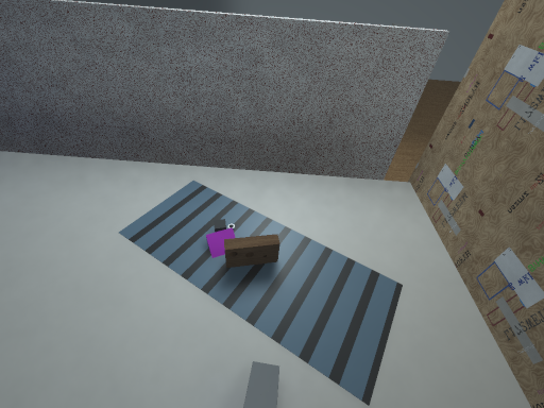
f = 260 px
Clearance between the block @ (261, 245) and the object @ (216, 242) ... 1 cm
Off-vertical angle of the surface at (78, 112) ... 0 deg
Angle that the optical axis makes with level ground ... 43 deg
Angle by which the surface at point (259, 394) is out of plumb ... 57 deg
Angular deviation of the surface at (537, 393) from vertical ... 0 deg
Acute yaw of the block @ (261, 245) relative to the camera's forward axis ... 77 deg
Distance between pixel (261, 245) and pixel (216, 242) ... 13 cm
